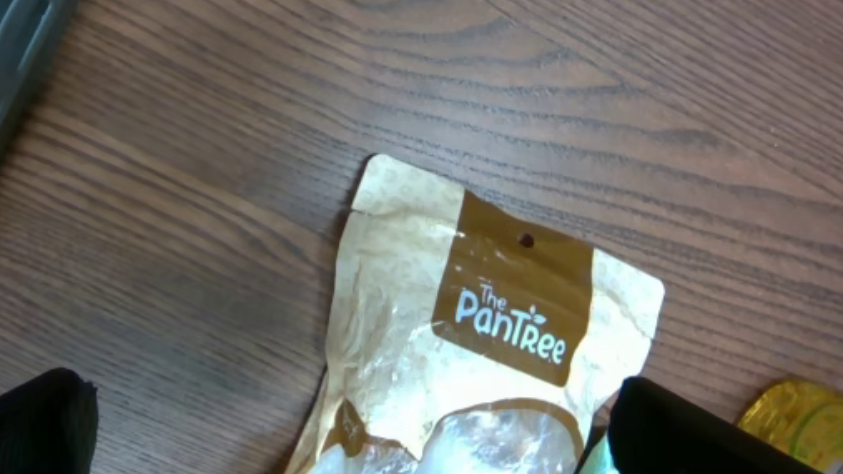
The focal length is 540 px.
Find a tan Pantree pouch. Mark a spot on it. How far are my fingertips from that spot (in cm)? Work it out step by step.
Where the fingertips would meet: at (339, 402), depth ~ 9.5 cm
Tan Pantree pouch: at (494, 318), depth ~ 21.4 cm
Forward = object depth - fingertip depth = 21.4 - 9.5 = 11.9 cm
Right of the fingertips ~ 6.0 cm
Down from the fingertips ~ 0.9 cm
Straight-line distance = sqrt(forward**2 + right**2 + down**2) = sqrt(11.9**2 + 6.0**2 + 0.9**2) = 13.4 cm
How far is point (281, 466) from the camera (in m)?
0.244
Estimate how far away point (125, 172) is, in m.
0.227
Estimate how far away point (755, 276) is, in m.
0.259
